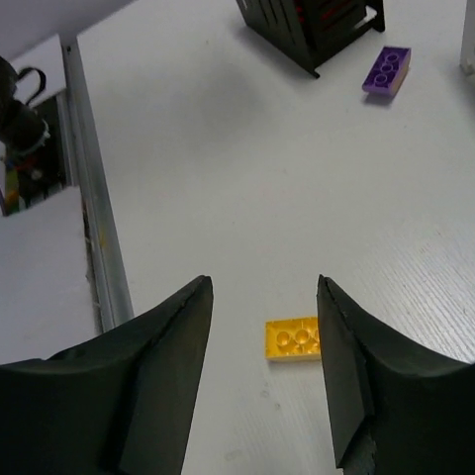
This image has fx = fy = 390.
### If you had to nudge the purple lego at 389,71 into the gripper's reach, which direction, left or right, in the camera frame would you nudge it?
left

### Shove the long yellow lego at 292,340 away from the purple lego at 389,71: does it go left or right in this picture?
left

